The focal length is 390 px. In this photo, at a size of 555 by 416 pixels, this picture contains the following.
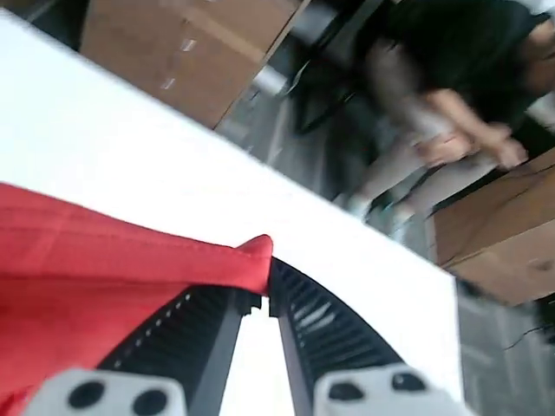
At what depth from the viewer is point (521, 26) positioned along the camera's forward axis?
113.5 centimetres

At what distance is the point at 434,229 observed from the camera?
6.696ft

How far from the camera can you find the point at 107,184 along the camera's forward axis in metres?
0.398

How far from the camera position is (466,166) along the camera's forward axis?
1.471 meters

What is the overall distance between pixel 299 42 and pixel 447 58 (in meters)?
0.916

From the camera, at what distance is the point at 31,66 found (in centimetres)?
41.3

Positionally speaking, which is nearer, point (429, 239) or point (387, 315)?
point (387, 315)

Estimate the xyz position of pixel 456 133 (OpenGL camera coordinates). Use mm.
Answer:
(592, 219, -1273)

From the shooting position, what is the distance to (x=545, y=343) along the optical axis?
2048 millimetres

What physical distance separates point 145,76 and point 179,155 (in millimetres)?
947

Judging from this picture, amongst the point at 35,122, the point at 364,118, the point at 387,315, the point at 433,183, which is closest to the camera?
the point at 35,122

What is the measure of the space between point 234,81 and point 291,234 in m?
0.884

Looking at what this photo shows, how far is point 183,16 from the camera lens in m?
1.099

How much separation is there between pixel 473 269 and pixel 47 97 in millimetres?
1925

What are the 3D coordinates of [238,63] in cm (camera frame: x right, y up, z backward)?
(-10.5, 42.1, -119.9)

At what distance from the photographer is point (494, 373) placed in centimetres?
175.2

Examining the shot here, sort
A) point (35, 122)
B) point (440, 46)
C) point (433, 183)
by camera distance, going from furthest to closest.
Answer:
point (433, 183)
point (440, 46)
point (35, 122)

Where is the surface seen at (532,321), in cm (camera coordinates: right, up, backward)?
(136.9, -62.9, -208.0)

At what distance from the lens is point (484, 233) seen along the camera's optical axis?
177.7 centimetres

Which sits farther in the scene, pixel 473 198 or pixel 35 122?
pixel 473 198

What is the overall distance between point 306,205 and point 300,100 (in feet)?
4.692

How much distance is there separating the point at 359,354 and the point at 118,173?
373 millimetres

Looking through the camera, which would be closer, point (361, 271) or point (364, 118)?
point (361, 271)
